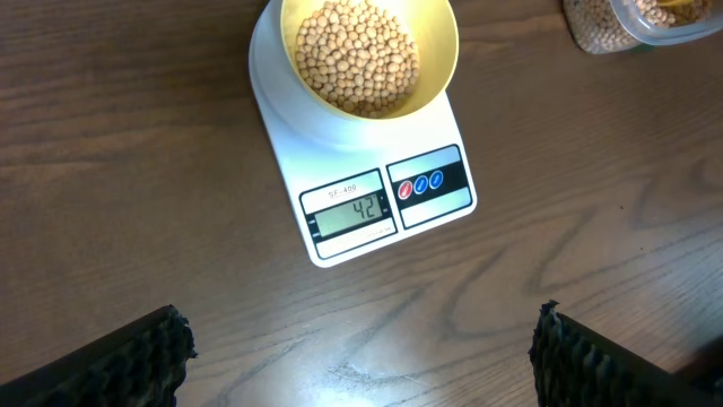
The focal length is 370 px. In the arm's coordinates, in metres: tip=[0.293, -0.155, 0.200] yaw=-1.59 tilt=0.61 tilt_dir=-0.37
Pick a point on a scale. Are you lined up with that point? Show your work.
Scale: at (377, 175)
Spot straight below the gripper: (301, 273)
Offset right in the picture ≈ 0.056 m
Offset up in the picture ≈ 0.078 m
Picture right, in the arm's axes = (cos(yaw), sin(yaw)) = (cos(-1.59), sin(-1.59)) = (-0.019, -1.000)
Picture up, in the arm's axes = (-sin(yaw), cos(yaw)) = (1.000, -0.019)
Move = offset right × picture right + offset up × picture up = 0.056 × (-0.019, -1.000) + 0.078 × (1.000, -0.019) = (0.077, -0.057) m
Target = tip + move = (0.293, -0.155) + (0.077, -0.057) = (0.370, -0.212) m
Distance to move = √(0.077² + (-0.057)²) = 0.096 m
Lined up (within 0.02 m)? 0.096 ≥ 0.02, so no
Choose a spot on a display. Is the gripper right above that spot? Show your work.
Display: at (353, 214)
Spot straight below the gripper: (301, 273)
Offset right in the picture ≈ 0.037 m
Offset up in the picture ≈ 0.048 m
Picture right, in the arm's axes = (cos(yaw), sin(yaw)) = (cos(-1.59), sin(-1.59)) = (-0.019, -1.000)
Picture up, in the arm's axes = (-sin(yaw), cos(yaw)) = (1.000, -0.019)
Move = offset right × picture right + offset up × picture up = 0.037 × (-0.019, -1.000) + 0.048 × (1.000, -0.019) = (0.047, -0.038) m
Target = tip + move = (0.293, -0.155) + (0.047, -0.038) = (0.340, -0.193) m
Distance to move = √(0.047² + (-0.038)²) = 0.060 m
Lined up (within 0.02 m)? 0.060 ≥ 0.02, so no
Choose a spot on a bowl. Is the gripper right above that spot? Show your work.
Bowl: at (430, 22)
Spot straight below the gripper: (301, 273)
Offset right in the picture ≈ 0.080 m
Offset up in the picture ≈ 0.184 m
Picture right, in the arm's axes = (cos(yaw), sin(yaw)) = (cos(-1.59), sin(-1.59)) = (-0.019, -1.000)
Picture up, in the arm's axes = (-sin(yaw), cos(yaw)) = (1.000, -0.019)
Move = offset right × picture right + offset up × picture up = 0.080 × (-0.019, -1.000) + 0.184 × (1.000, -0.019) = (0.182, -0.083) m
Target = tip + move = (0.293, -0.155) + (0.182, -0.083) = (0.475, -0.238) m
Distance to move = √(0.182² + (-0.083)²) = 0.200 m
Lined up (within 0.02 m)? 0.200 ≥ 0.02, so no
